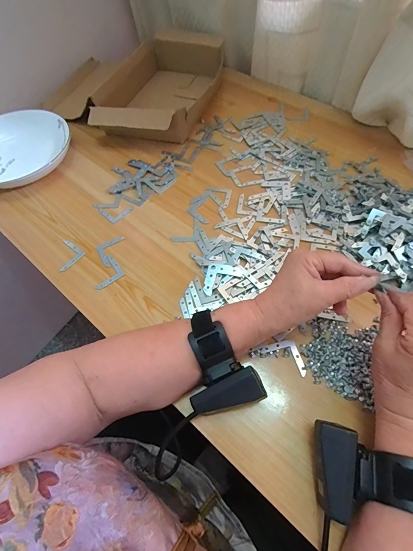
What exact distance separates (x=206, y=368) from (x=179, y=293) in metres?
0.122

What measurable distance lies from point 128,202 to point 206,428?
1.161 feet

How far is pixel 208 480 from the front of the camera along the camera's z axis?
1.410 ft

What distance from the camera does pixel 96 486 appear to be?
178 millimetres

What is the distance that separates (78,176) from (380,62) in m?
0.546

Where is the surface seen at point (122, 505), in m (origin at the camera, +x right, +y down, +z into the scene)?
(-0.055, 0.150, 0.181)

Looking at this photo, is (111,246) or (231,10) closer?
(111,246)

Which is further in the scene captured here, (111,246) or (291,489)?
(111,246)

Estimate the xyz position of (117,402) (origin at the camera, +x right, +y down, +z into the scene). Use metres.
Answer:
(-0.085, 0.121, 0.265)

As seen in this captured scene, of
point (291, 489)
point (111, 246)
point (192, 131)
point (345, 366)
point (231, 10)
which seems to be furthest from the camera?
point (231, 10)

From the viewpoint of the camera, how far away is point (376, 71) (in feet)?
1.532

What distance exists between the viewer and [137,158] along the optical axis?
52.4 centimetres

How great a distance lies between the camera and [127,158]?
0.523 metres

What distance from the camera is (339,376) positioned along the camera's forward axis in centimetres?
30.2

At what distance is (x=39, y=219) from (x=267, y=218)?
35.5 cm

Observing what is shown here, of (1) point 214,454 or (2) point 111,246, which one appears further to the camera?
(1) point 214,454

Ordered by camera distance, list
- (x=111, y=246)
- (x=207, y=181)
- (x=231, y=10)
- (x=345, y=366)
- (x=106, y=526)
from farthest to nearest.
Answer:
(x=231, y=10) > (x=207, y=181) > (x=111, y=246) > (x=345, y=366) > (x=106, y=526)

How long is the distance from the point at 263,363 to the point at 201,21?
777 mm

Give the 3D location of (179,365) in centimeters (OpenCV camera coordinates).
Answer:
(-2.6, 8.5, 26.2)

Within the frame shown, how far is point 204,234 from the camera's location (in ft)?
1.358

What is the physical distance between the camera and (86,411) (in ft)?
0.824

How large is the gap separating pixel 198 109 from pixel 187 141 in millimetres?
61

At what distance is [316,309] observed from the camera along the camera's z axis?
25.2cm
